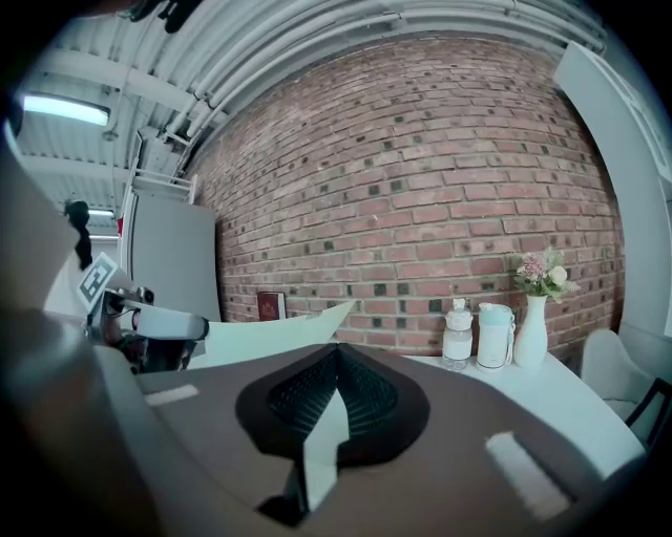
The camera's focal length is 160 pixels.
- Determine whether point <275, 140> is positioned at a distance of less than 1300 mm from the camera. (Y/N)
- Y
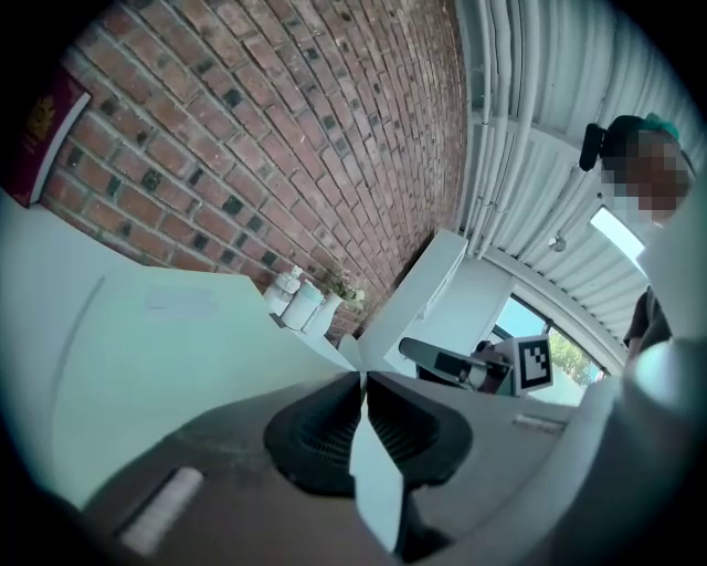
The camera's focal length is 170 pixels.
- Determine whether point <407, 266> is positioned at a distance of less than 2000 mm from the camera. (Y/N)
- Y
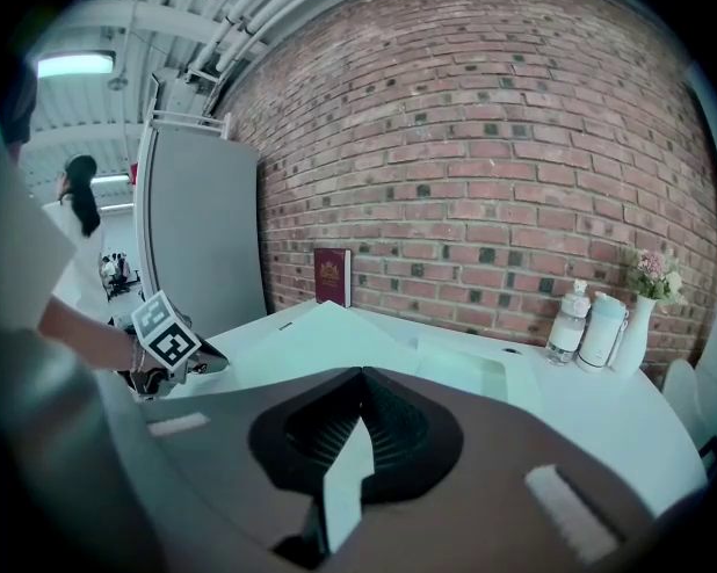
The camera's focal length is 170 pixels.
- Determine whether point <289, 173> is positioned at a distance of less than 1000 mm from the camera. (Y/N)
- Y
